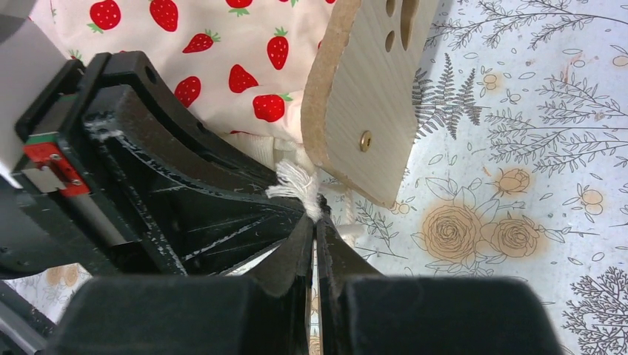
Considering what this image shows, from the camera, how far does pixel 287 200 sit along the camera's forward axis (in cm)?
15.8

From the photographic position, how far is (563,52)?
23.1 cm

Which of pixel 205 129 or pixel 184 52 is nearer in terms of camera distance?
pixel 205 129

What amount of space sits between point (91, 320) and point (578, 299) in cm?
25.2

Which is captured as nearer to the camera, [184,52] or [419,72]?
[184,52]

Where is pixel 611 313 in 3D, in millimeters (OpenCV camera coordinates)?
(174, 78, 187)

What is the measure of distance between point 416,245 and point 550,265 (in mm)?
85

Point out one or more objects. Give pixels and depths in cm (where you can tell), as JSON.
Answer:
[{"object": "frayed white cord", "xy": [295, 181]}, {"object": "cream red-dotted blanket", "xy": [222, 44], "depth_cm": 17.2}]

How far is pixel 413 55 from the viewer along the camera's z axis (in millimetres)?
209

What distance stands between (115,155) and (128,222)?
0.081 feet

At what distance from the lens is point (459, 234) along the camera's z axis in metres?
0.23

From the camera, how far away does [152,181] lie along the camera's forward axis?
0.12 m

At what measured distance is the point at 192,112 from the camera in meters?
0.16

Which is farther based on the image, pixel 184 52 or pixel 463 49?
pixel 463 49

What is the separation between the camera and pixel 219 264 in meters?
0.16

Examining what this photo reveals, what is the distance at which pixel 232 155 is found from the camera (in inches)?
5.97

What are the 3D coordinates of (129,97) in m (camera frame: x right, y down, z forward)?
(-0.062, -0.027, 0.104)

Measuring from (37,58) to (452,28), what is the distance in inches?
11.13
